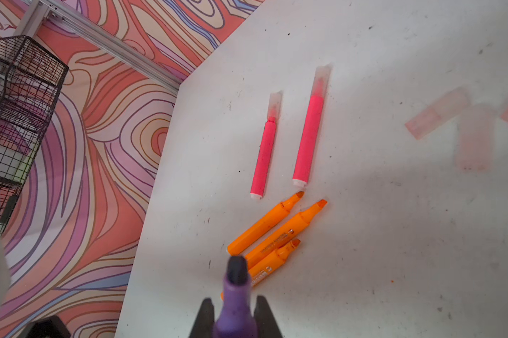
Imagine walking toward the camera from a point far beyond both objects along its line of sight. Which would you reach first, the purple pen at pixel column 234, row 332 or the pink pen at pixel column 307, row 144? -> the pink pen
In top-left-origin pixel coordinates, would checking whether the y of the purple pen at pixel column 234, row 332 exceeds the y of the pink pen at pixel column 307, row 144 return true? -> yes
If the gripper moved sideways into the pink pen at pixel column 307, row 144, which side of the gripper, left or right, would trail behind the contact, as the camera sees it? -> left
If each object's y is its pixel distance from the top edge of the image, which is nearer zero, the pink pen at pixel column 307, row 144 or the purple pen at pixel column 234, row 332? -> the pink pen
